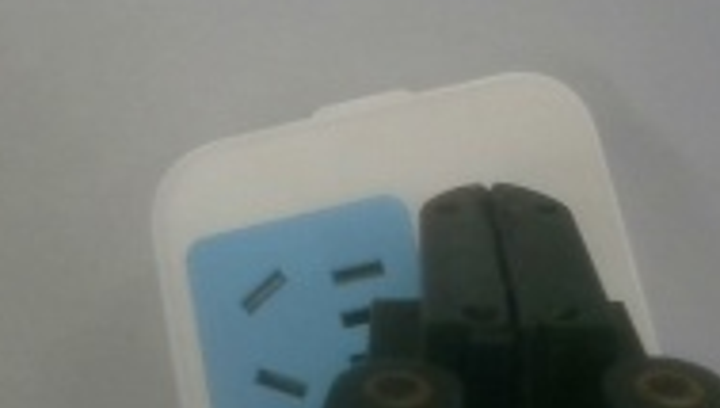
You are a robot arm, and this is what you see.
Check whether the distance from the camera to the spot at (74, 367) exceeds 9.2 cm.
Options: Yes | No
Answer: Yes
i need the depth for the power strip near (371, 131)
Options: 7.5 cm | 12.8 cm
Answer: 12.8 cm
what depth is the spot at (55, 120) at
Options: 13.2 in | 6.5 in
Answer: 6.5 in
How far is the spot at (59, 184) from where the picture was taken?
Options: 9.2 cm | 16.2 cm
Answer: 16.2 cm
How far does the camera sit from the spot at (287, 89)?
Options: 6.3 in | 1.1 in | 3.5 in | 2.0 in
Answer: 6.3 in
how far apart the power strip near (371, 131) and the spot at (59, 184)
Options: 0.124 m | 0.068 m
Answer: 0.068 m
